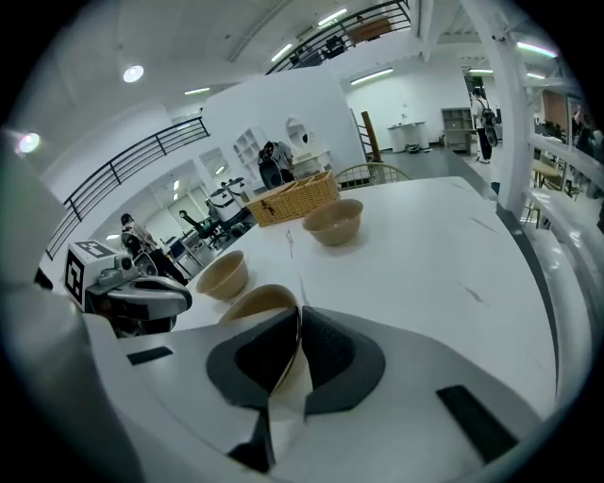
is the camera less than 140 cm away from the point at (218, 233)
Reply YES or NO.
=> NO
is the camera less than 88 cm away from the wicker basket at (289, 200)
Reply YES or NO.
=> YES
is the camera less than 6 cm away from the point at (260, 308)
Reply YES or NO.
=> NO
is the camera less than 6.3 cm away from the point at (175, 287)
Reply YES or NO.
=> NO
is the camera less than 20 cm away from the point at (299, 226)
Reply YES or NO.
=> NO
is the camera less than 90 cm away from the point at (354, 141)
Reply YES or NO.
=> NO
